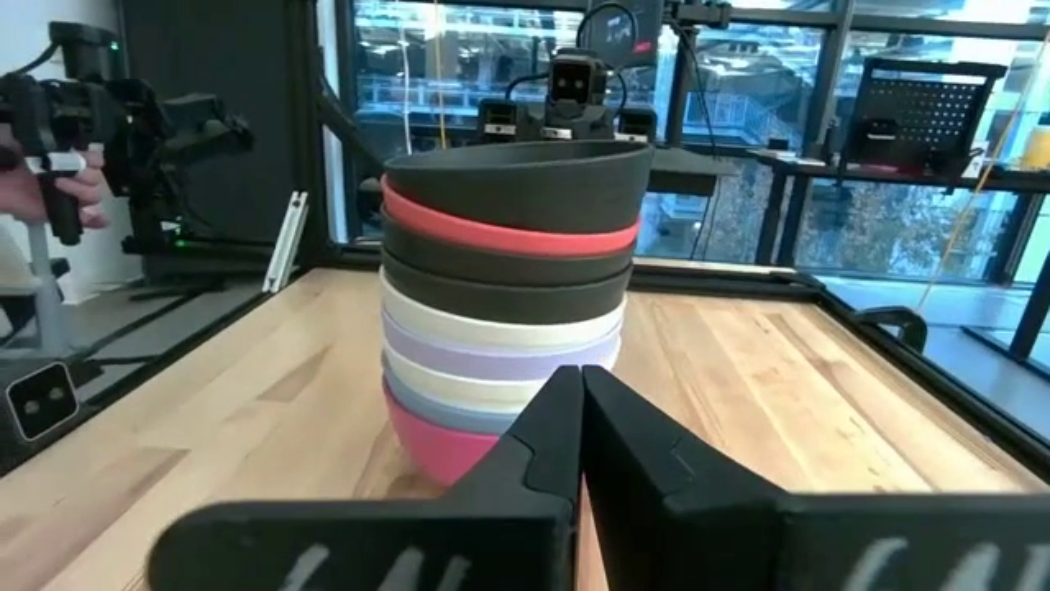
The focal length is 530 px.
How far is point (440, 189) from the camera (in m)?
0.25
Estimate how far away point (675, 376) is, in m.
0.53
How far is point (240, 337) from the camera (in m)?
0.55
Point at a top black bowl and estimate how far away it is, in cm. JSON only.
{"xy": [563, 187], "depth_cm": 24.1}
